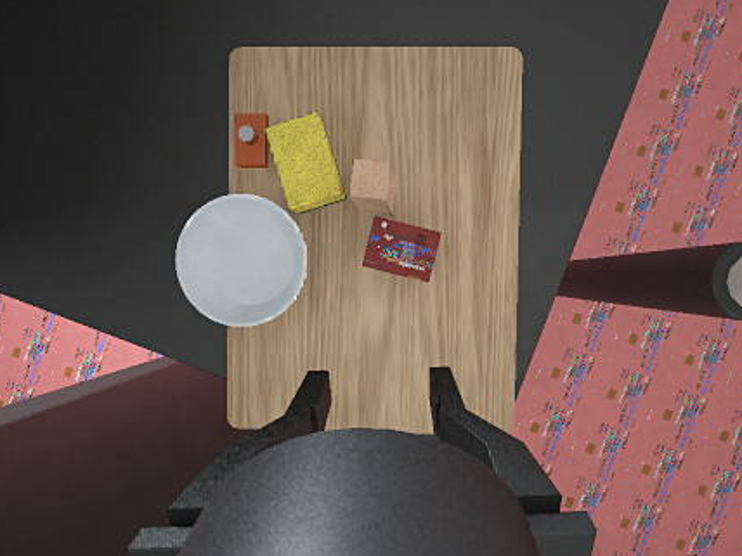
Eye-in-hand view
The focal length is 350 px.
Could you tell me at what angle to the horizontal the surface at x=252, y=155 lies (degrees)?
1

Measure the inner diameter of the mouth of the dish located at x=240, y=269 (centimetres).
14.1

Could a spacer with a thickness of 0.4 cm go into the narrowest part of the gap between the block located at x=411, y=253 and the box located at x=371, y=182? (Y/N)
Y

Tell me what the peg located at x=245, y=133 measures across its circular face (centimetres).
1.8

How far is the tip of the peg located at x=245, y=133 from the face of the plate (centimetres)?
1.2

